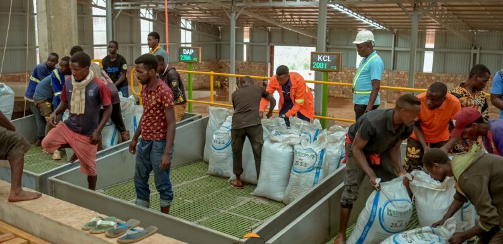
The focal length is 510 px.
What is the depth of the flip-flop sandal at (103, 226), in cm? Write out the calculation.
Edge pixels: (94, 233), (116, 219)
Actual size ≈ 20.7 cm
Apparent size = sqrt((116 - 94)^2 + (233 - 219)^2) = 26 px
Depth = focal length * actual size / apparent size = 510 * 20.7 / 26 = 406.0 cm
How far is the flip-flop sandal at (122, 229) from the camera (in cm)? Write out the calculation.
Edge pixels: (107, 237), (136, 219)
Actual size ≈ 25.6 cm
Apparent size = sqrt((136 - 107)^2 + (237 - 219)^2) = 34 px
Depth = focal length * actual size / apparent size = 510 * 25.6 / 34 = 384.0 cm
